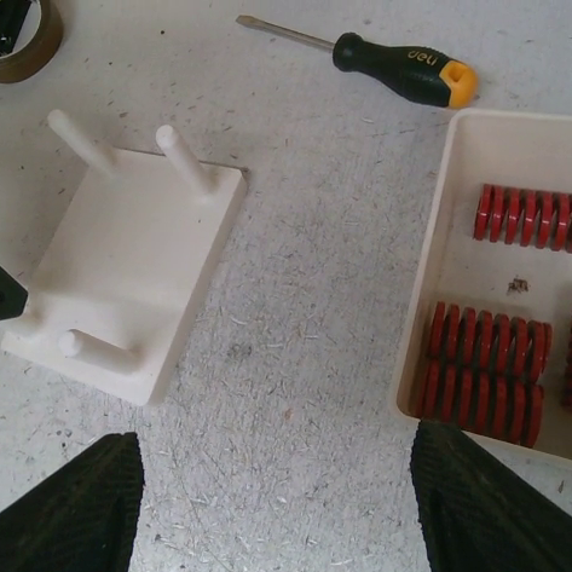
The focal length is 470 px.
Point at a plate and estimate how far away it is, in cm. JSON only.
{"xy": [134, 266], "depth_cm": 29.9}
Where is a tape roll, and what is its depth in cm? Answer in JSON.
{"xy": [1, 34], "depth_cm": 42.5}
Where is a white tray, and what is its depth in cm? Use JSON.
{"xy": [434, 248], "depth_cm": 21.3}
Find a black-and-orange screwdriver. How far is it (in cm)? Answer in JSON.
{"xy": [400, 70], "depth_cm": 28.7}
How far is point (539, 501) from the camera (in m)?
0.061
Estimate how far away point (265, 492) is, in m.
0.240
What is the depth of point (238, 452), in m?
0.251
